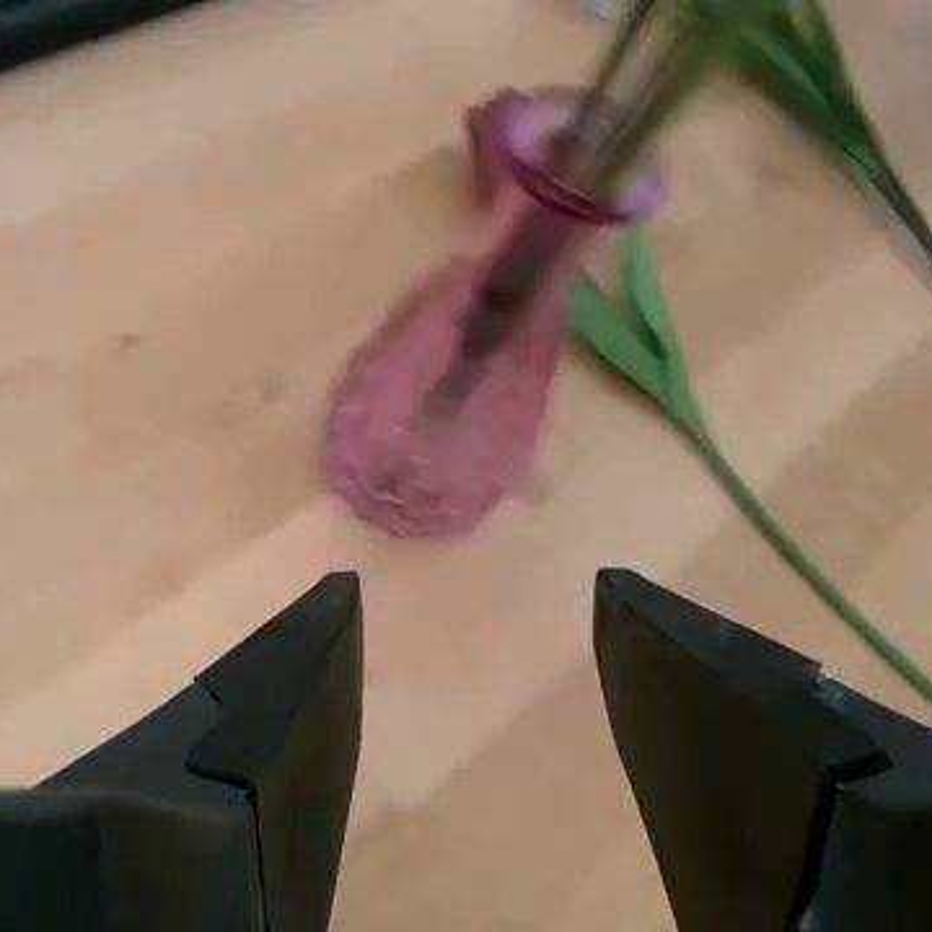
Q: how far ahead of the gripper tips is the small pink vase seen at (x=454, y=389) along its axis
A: 123 mm
